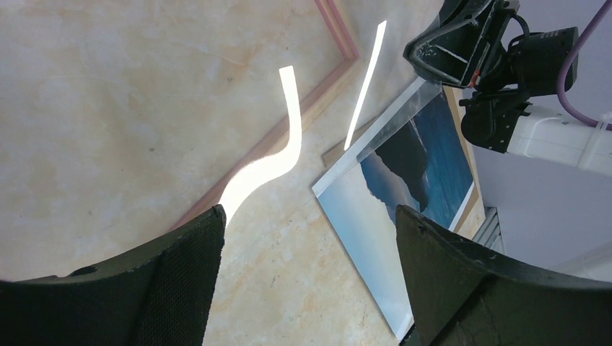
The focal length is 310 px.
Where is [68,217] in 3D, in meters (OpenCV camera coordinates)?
(-0.168, 0.031, 0.214)

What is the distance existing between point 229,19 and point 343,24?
0.505 feet

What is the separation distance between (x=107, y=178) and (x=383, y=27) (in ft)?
1.416

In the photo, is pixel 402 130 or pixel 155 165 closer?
pixel 155 165

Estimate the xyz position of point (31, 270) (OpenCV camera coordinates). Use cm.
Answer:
(-18.1, 6.3, 20.0)

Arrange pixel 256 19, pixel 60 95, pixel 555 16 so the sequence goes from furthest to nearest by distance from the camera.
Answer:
pixel 555 16, pixel 256 19, pixel 60 95

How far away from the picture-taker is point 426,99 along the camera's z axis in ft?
1.833

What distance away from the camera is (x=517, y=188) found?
0.742m

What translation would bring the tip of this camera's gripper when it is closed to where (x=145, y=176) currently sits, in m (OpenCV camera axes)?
(-0.133, -0.016, 0.099)

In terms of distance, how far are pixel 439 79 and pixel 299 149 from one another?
0.176 m

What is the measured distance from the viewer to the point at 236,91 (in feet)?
1.004

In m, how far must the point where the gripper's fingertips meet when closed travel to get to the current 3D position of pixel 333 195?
0.241

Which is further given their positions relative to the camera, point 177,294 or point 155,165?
point 155,165

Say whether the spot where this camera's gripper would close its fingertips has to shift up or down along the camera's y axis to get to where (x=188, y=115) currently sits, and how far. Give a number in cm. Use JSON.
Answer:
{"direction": "up", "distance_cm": 7.0}

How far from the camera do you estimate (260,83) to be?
0.326 meters

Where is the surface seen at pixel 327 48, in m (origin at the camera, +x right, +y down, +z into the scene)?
(0.020, -0.158, 0.396)

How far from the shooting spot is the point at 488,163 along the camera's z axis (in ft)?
2.507

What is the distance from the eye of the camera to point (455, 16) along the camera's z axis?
12.99 inches

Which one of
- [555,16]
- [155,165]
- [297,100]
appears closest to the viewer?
[155,165]

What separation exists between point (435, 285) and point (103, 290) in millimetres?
92

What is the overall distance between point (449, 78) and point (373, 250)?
0.245 m

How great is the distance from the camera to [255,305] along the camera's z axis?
31.3cm

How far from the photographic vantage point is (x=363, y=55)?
442 mm

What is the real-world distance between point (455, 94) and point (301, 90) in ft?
1.405

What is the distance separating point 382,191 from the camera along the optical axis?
459 mm

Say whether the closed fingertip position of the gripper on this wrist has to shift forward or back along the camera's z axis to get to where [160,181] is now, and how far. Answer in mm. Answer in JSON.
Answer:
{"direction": "forward", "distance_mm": 107}

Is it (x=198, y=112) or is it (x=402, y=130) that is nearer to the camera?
(x=198, y=112)
